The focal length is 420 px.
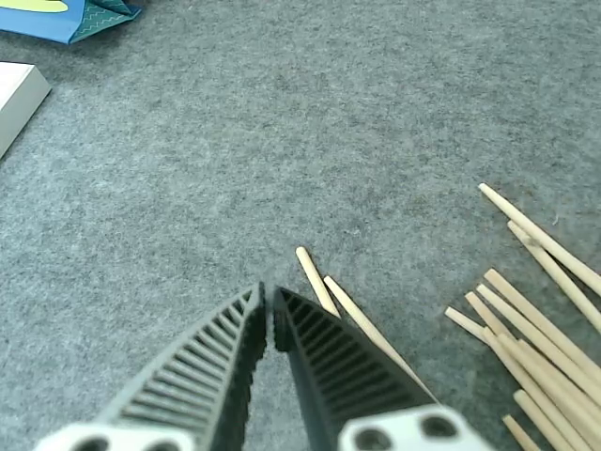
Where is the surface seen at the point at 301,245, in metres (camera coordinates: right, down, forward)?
(0.002, 0.011, 0.232)

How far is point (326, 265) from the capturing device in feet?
0.74

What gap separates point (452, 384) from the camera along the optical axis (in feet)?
0.62

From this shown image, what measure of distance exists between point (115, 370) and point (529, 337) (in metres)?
0.20

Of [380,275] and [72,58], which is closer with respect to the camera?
[380,275]

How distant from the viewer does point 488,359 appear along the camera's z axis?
0.19 m

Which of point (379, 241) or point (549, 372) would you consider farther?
point (379, 241)

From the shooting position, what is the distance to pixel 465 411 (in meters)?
0.18

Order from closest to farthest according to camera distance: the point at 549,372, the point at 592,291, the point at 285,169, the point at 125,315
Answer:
the point at 549,372, the point at 592,291, the point at 125,315, the point at 285,169

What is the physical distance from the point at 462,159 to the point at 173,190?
6.88 inches

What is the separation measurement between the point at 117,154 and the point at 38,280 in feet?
0.30

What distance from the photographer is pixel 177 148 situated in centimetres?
28.0

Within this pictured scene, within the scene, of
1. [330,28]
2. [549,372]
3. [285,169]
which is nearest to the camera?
[549,372]

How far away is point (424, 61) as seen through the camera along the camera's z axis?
292 millimetres

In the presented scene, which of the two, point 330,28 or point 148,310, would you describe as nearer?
point 148,310

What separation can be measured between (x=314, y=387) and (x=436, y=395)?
122mm

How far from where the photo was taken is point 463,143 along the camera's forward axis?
253mm

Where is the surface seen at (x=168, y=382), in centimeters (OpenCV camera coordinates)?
(-2.7, 3.3, 8.9)

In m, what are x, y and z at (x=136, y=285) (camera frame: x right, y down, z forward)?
(-0.089, 0.032, 0.233)

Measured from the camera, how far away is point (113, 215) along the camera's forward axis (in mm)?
259

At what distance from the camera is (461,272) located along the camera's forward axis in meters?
0.21

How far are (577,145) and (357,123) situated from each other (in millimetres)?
126

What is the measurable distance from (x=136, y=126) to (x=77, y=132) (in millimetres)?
43
